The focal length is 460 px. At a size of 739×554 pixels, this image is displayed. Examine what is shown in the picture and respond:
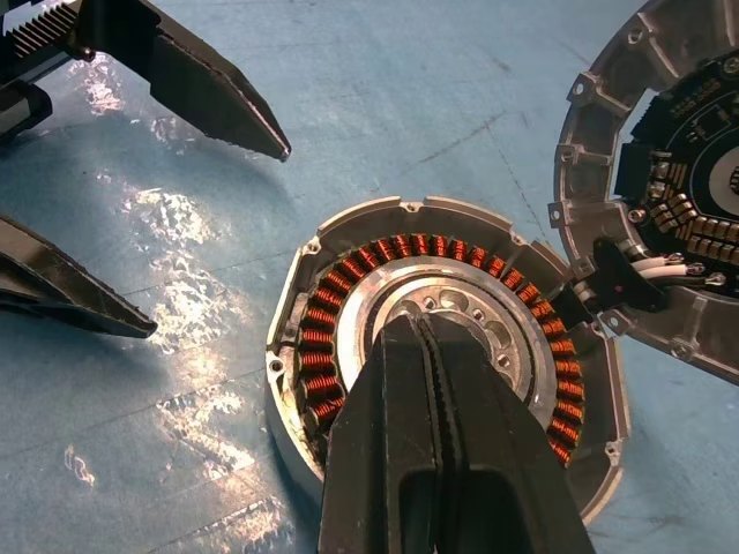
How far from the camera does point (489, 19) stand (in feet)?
0.917

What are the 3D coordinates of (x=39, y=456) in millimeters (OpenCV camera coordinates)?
(-82, 45, 114)

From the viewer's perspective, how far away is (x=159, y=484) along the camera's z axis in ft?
0.386

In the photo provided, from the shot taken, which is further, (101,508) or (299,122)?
(299,122)

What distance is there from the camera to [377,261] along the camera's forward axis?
0.123m

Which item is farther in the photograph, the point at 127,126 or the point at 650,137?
the point at 127,126

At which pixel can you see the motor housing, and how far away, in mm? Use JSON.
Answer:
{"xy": [345, 249], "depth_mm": 125}

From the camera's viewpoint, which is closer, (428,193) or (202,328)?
(202,328)

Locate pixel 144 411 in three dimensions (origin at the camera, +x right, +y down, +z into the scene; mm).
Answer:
(-61, 37, 126)

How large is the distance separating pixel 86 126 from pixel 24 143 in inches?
0.83

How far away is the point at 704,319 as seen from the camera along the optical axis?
0.105m

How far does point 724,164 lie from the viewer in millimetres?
99

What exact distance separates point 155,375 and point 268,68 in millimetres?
149

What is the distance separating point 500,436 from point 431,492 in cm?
1.2

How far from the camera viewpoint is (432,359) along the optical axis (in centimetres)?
7.7

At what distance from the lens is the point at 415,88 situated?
227 mm

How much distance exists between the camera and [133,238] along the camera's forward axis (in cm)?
15.2

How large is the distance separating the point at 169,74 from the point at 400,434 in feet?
0.503
